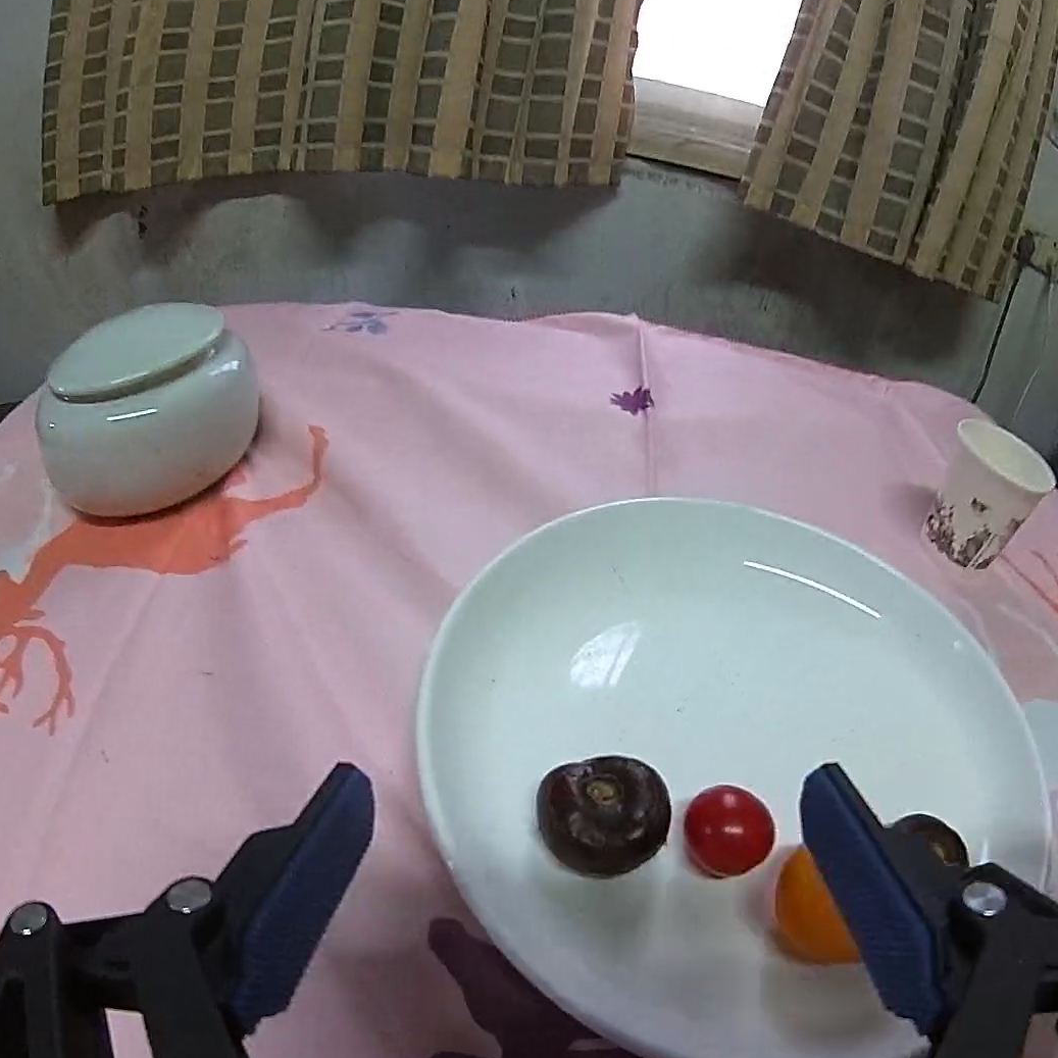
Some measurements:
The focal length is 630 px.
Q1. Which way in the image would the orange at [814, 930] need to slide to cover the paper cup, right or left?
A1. right

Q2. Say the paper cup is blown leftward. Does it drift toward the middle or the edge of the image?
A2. the middle

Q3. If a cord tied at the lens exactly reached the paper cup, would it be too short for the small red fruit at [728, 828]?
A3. no

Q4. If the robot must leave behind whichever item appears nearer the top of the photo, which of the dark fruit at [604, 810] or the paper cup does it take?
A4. the dark fruit

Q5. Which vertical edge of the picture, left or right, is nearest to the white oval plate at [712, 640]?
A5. right

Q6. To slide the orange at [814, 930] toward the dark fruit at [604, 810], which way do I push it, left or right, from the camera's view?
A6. left

